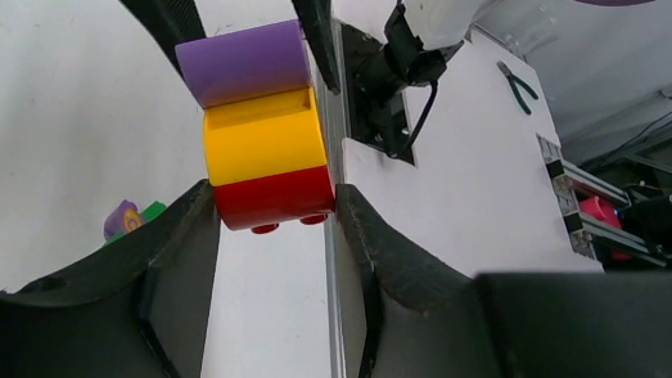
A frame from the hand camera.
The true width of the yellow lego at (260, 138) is 2.1 cm.
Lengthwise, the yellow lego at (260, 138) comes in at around 3.0 cm.
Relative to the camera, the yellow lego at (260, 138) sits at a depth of 13.2 cm.
